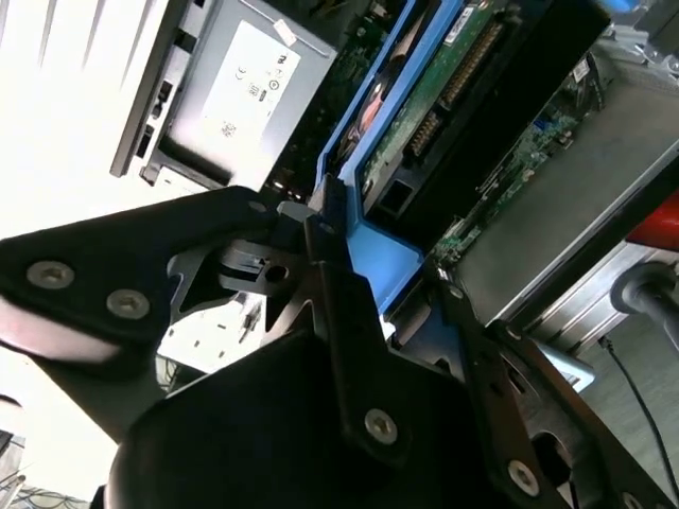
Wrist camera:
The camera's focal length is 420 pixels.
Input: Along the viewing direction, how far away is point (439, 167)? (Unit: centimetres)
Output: Around 12.2 cm.
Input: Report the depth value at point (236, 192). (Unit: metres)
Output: Around 0.109 m.
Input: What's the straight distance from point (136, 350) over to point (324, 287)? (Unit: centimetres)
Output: Around 3.8 cm.
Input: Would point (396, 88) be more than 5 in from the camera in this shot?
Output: Yep.
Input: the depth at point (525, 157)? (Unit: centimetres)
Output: Around 44.9 cm.
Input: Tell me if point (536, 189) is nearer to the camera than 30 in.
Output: Yep.
